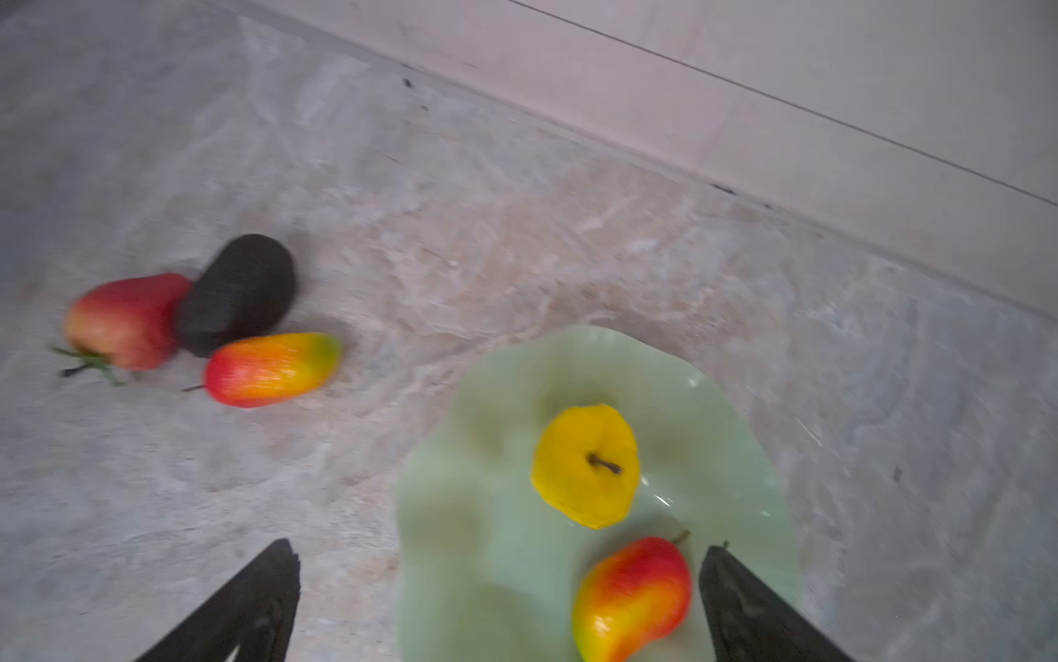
the bumpy yellow fruit measured width	2.4 inches
camera depth of the bumpy yellow fruit	8.5 inches
the fruit bowl camera depth	9.7 inches
